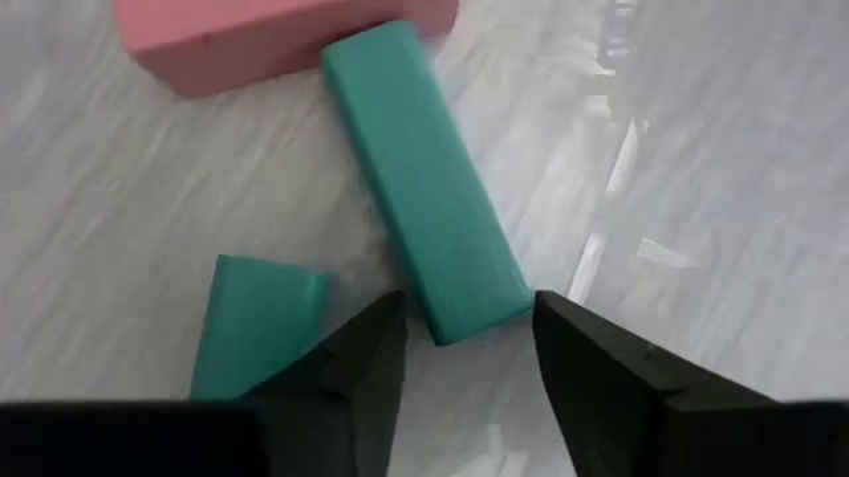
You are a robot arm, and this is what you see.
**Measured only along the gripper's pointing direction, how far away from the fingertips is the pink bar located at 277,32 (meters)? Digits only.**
0.012

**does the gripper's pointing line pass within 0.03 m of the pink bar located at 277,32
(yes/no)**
no

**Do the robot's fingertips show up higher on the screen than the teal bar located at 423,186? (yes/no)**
no

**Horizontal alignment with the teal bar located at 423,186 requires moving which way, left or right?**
left

